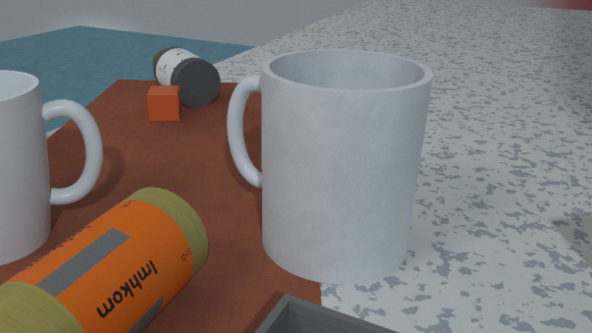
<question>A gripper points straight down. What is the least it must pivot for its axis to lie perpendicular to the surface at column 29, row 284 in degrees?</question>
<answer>2</answer>
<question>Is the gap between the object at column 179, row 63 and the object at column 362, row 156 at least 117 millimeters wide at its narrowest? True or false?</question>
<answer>True.</answer>
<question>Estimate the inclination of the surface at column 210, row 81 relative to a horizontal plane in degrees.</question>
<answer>90</answer>
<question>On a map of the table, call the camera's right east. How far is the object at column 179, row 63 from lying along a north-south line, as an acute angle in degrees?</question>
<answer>33</answer>
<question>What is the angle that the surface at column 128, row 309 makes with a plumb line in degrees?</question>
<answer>15</answer>
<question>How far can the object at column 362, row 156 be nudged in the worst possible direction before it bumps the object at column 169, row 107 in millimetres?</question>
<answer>167</answer>
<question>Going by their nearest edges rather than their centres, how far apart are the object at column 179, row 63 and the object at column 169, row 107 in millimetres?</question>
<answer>4</answer>
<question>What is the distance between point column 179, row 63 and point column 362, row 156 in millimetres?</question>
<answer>321</answer>
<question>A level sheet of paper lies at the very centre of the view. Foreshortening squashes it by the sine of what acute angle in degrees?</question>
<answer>25</answer>
